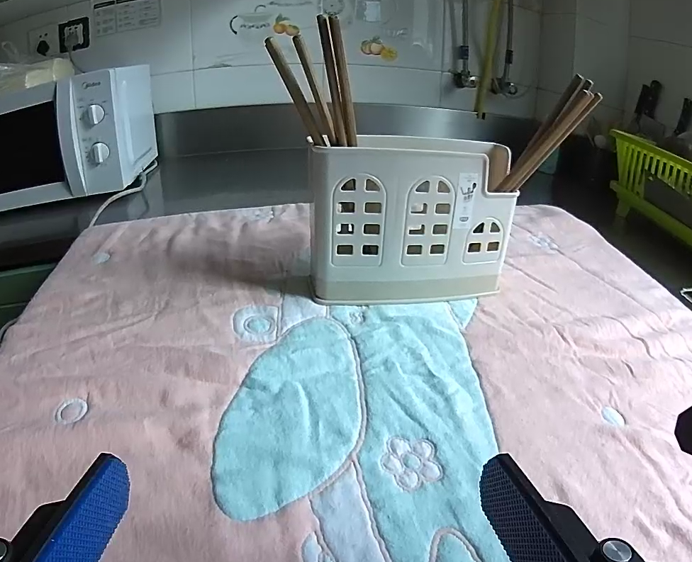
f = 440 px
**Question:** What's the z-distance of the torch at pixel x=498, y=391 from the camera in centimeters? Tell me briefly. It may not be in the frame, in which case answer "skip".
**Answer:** skip

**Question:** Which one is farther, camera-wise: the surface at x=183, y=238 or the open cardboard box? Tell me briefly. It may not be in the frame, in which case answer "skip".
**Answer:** skip

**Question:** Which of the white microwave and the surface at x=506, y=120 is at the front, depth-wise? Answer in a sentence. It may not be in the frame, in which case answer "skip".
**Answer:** From the camera's viewpoint, the closer of the white microwave and the surface at x=506, y=120 is the white microwave.

